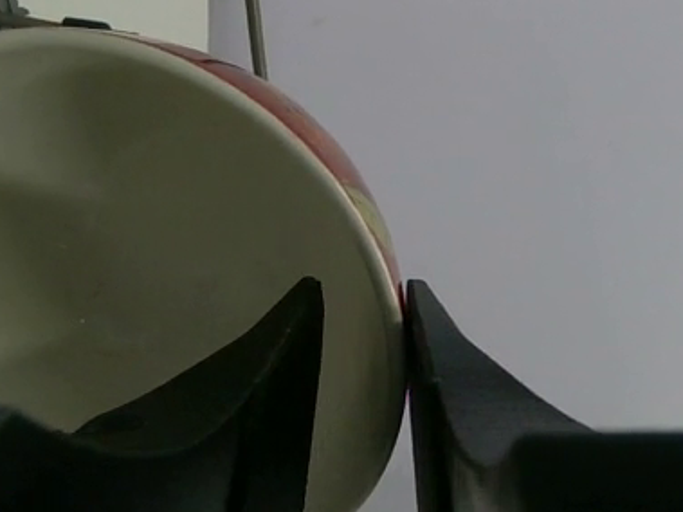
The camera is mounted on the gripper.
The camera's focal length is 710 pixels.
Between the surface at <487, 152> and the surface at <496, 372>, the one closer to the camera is the surface at <496, 372>.
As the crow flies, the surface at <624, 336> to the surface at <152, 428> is 646 millimetres.
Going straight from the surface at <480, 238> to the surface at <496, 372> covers 591 millimetres.
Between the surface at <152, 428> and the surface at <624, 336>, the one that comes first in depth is the surface at <152, 428>.
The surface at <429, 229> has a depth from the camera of 682 millimetres.
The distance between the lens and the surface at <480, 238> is 675 millimetres.
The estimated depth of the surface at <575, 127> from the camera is 672 millimetres.
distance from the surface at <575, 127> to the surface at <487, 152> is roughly 90 millimetres
